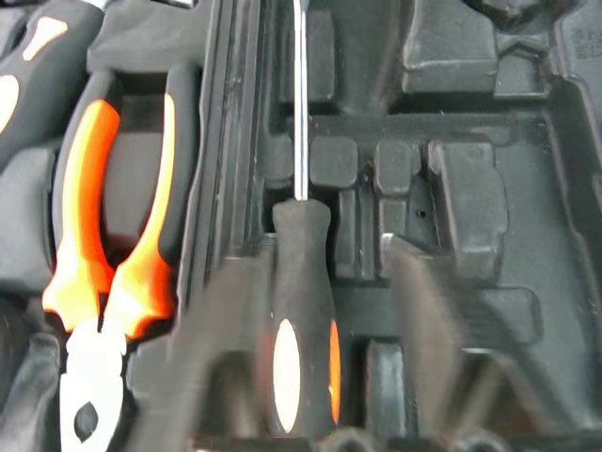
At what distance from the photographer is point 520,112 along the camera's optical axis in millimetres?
148

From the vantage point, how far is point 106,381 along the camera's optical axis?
0.119 metres

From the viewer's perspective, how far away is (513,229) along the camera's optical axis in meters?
0.138

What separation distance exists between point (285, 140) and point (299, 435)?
99mm

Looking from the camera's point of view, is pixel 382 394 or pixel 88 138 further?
pixel 88 138

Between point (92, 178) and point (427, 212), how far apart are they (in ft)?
0.407

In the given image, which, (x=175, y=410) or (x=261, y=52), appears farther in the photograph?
(x=261, y=52)

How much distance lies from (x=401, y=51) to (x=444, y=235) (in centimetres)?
7.6

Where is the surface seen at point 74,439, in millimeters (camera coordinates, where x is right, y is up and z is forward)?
(-70, -66, 115)

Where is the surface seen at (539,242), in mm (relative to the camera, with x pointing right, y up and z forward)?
(88, -6, 136)

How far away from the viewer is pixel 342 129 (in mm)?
153

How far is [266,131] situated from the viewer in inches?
5.44

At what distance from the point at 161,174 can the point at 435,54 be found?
0.111 meters

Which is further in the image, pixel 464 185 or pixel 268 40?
pixel 268 40

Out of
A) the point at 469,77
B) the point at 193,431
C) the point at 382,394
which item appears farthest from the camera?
the point at 469,77

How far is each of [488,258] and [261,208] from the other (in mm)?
77

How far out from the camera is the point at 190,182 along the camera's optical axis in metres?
0.132

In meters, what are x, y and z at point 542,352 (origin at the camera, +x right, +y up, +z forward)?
(0.083, -0.043, 0.127)

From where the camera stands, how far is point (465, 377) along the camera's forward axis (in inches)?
2.80

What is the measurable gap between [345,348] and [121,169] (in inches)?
4.22

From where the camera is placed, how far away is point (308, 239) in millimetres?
124

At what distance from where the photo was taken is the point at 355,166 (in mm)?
130

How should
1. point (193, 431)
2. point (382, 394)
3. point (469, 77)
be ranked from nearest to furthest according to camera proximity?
point (193, 431), point (382, 394), point (469, 77)
